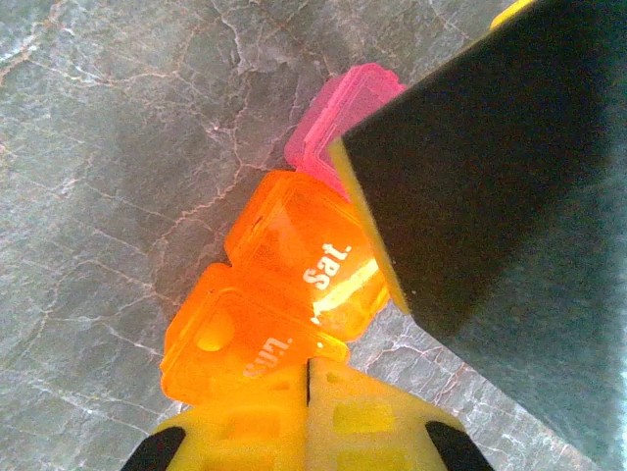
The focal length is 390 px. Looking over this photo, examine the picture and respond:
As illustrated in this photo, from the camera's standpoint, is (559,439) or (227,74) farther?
(559,439)

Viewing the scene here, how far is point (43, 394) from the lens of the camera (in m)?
0.10

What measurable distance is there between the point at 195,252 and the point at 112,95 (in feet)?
0.14

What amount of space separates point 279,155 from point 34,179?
0.188 feet

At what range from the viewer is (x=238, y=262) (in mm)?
84

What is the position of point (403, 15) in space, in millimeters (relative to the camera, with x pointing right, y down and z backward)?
(26, -62, -107)

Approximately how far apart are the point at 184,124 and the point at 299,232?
0.04 metres

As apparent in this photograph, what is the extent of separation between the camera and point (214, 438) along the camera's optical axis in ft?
0.20

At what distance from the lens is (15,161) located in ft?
0.28

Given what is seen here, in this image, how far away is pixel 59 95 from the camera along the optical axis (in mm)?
84

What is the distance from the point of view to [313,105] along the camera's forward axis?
9.9cm

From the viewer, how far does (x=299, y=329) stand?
0.288 ft

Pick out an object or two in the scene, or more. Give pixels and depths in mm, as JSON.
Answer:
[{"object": "containers", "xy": [284, 294], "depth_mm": 86}]

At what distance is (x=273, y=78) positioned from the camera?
99 mm

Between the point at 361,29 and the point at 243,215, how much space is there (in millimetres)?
59

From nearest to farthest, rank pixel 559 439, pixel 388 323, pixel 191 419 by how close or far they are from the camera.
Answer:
pixel 191 419, pixel 388 323, pixel 559 439

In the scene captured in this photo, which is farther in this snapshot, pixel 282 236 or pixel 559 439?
pixel 559 439

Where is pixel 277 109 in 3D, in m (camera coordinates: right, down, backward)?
(-0.008, -0.033, -0.101)
